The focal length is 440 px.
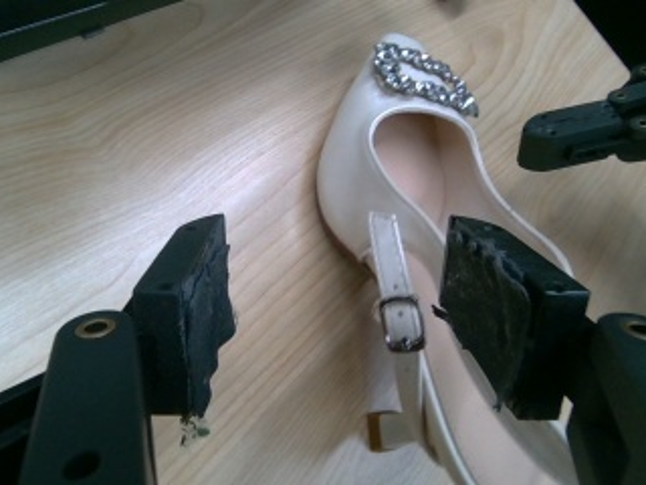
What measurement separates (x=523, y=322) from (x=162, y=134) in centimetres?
16.7

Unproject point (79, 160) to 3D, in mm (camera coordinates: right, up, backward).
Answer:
(-98, 33, -169)

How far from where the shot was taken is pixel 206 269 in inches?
3.44

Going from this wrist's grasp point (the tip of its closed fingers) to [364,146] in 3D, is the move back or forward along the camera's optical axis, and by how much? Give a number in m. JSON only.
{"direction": "forward", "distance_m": 0.076}

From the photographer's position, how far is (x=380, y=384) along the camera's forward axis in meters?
0.202

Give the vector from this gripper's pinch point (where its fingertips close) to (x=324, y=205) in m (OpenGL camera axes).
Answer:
(-0.002, 0.019, -0.093)

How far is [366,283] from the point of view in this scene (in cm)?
21.6

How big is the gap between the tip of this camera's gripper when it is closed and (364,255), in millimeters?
86

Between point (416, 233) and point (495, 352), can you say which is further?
point (416, 233)

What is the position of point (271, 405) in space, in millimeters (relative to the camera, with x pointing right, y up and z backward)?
(-21, -65, -174)

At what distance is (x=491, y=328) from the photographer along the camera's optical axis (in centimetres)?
8.7

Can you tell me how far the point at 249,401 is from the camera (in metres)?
0.171

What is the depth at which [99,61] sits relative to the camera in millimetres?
187

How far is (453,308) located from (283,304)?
10.0 cm

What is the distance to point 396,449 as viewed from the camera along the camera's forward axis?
0.194m

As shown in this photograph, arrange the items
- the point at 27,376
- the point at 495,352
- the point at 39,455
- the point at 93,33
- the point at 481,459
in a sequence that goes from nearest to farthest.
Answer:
the point at 39,455 < the point at 495,352 < the point at 27,376 < the point at 93,33 < the point at 481,459

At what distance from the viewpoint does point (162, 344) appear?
7.2 centimetres

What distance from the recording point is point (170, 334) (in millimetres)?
71

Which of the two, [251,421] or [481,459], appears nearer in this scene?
[251,421]

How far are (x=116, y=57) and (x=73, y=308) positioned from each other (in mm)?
115

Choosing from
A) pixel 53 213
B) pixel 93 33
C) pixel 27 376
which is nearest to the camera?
pixel 27 376

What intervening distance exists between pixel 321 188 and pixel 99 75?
110mm

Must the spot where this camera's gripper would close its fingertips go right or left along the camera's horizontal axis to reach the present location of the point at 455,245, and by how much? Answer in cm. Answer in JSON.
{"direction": "right", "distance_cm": 2.7}

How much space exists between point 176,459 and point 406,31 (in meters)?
0.288

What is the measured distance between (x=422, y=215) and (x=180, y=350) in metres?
0.122

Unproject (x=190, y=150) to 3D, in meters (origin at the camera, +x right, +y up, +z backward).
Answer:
(-0.060, 0.041, -0.194)
